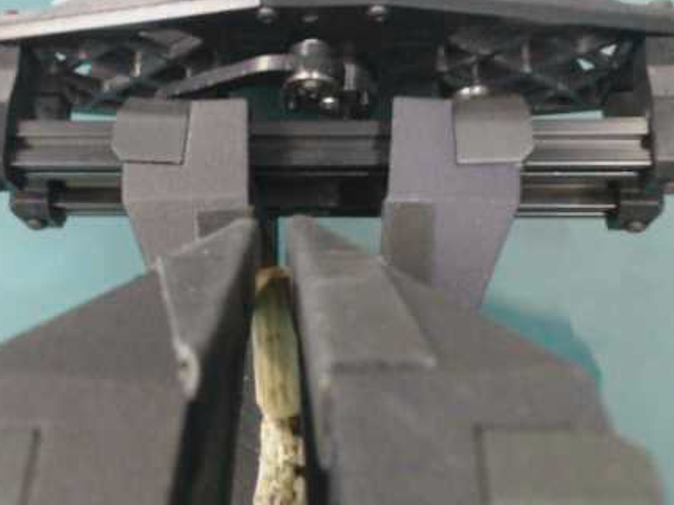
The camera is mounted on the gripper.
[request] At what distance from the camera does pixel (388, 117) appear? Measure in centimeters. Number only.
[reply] 22.7
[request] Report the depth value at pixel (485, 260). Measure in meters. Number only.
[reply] 0.194
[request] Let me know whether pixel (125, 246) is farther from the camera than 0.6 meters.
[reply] No
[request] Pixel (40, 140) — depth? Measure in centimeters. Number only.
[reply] 20.7
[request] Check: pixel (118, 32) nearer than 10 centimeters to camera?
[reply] No
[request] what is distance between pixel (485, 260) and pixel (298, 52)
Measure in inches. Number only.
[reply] 2.2
